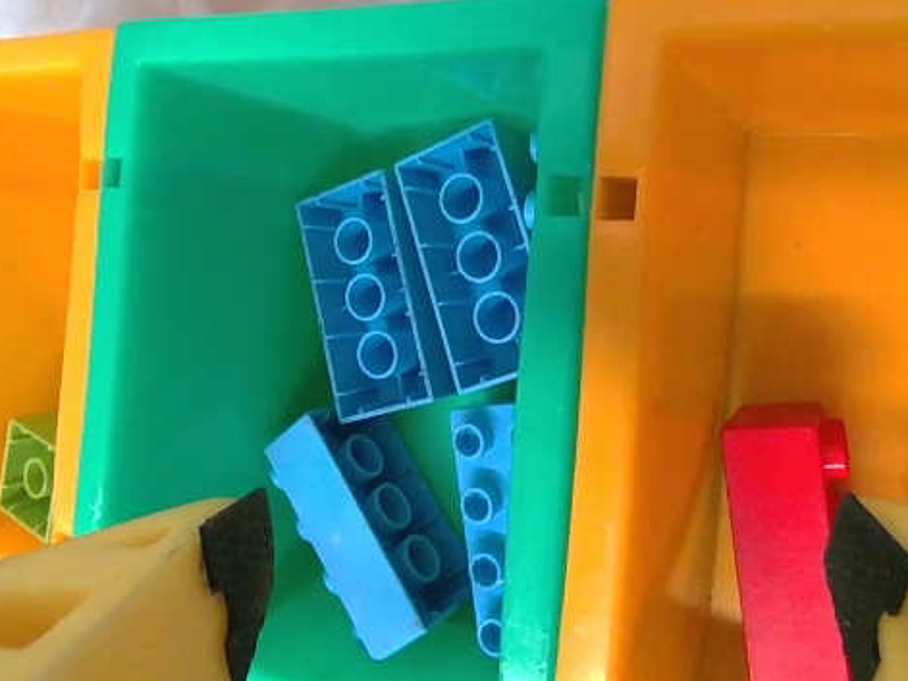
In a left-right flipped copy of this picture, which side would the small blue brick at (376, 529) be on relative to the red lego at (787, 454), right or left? Right.
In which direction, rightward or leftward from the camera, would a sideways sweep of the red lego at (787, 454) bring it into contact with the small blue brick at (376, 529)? Leftward.
